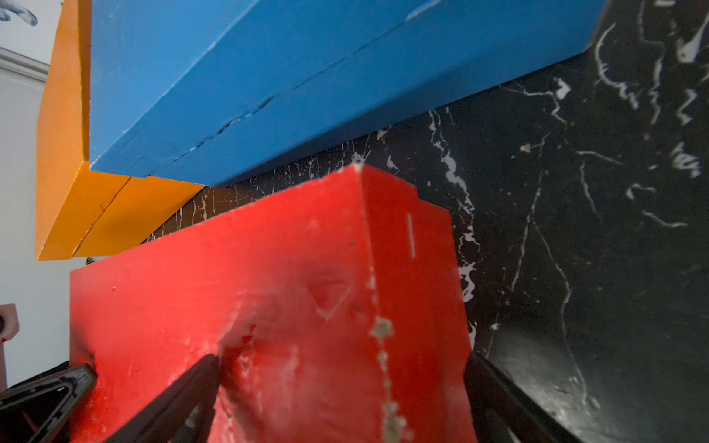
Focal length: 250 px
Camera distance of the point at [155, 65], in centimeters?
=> approx. 13.6 centimeters
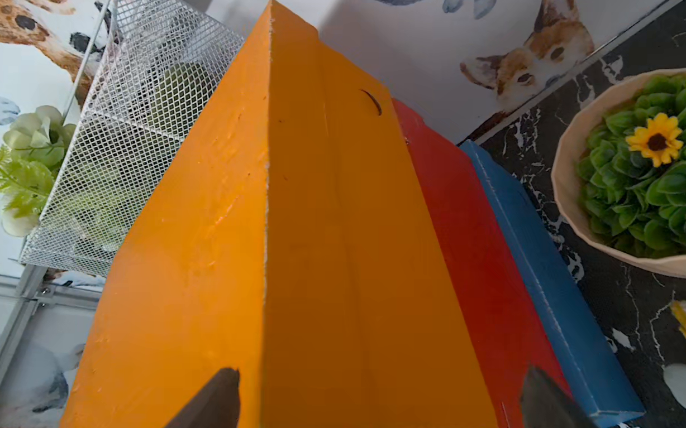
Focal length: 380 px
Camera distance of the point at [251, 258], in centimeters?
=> approx. 14.4 centimeters
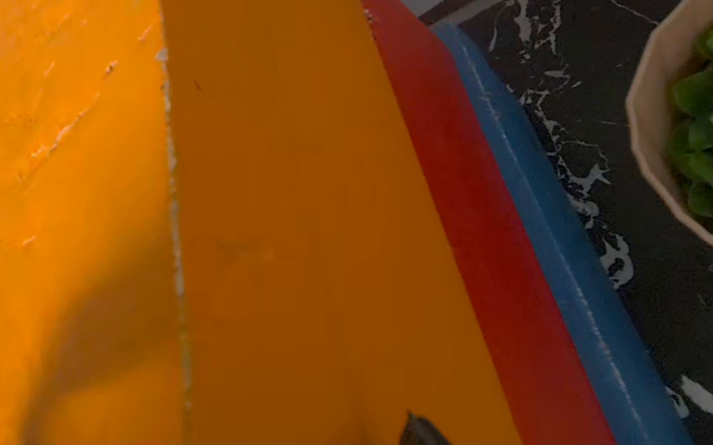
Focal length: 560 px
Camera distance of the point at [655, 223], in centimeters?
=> approx. 39.9 centimeters
